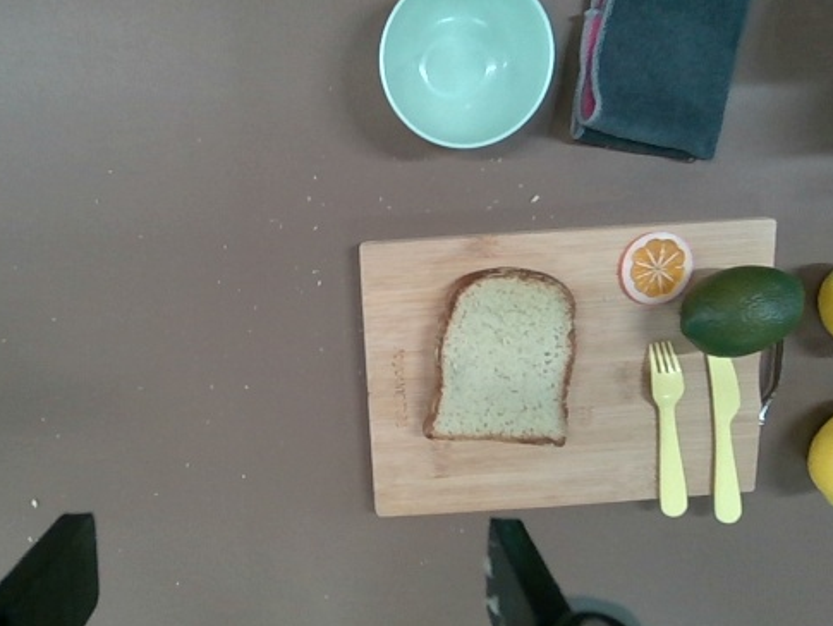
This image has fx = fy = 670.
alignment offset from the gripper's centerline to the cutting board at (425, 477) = right: 84 mm, down: 143 mm
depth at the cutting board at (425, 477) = 564 mm
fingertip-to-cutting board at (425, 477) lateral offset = right: 84 mm
